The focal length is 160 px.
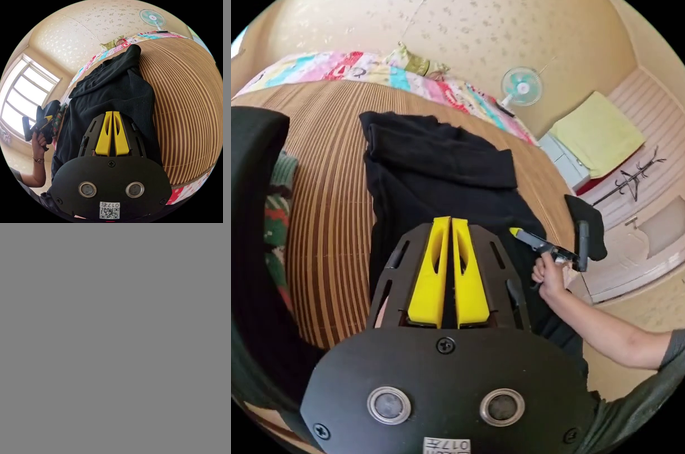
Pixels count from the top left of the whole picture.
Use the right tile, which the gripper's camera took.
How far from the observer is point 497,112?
103.3 cm

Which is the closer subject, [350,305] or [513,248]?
[350,305]

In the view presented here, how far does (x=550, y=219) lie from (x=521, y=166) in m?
0.29

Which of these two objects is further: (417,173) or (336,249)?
(417,173)

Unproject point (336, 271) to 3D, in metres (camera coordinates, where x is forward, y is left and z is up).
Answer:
(0.179, 0.171, -0.064)

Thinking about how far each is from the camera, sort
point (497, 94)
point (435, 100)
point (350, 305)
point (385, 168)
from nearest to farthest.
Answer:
point (350, 305), point (385, 168), point (435, 100), point (497, 94)

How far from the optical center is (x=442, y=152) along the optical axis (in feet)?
1.28

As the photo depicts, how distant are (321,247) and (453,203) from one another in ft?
0.88

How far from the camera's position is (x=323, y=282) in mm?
161

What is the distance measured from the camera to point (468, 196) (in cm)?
38.1

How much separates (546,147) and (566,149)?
0.951ft

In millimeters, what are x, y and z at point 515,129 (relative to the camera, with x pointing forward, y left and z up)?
(984, -421, 707)

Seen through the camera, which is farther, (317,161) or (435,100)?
(435,100)

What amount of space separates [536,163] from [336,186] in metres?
0.97

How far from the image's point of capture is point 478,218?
0.36 metres

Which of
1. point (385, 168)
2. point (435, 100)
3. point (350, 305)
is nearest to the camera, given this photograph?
point (350, 305)

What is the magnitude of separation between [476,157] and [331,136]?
1.322 ft

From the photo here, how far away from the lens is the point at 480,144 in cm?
52.7

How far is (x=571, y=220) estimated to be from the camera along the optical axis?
748mm

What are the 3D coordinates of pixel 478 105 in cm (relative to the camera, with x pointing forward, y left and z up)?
(90.2, -14.9, 85.4)

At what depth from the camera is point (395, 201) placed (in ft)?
0.87

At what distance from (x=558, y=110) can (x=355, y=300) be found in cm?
246.7

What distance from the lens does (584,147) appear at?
139.7cm
